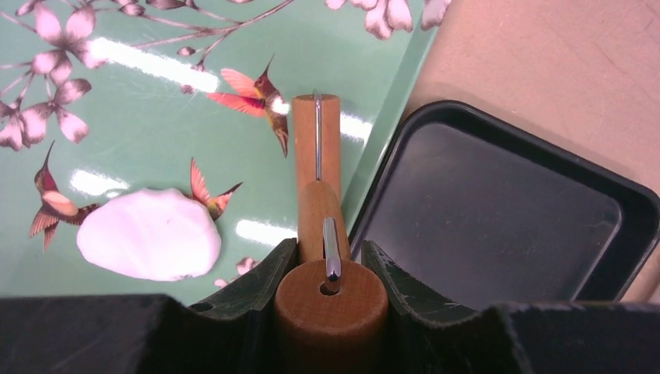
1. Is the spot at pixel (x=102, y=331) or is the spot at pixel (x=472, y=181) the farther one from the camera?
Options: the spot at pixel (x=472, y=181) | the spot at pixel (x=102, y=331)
the spot at pixel (x=472, y=181)
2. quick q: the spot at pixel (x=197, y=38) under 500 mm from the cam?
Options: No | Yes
Yes
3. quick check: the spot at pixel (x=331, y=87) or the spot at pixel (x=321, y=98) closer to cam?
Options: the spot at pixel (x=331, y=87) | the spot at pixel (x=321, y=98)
the spot at pixel (x=321, y=98)
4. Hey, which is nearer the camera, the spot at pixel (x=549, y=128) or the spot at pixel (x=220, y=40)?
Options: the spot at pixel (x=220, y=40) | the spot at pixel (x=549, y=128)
the spot at pixel (x=220, y=40)
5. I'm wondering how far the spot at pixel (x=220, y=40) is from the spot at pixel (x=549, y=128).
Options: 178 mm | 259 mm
259 mm
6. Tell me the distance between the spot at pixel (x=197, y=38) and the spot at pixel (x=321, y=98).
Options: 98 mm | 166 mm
98 mm
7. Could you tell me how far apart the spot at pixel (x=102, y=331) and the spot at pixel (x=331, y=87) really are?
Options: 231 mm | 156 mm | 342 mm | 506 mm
231 mm
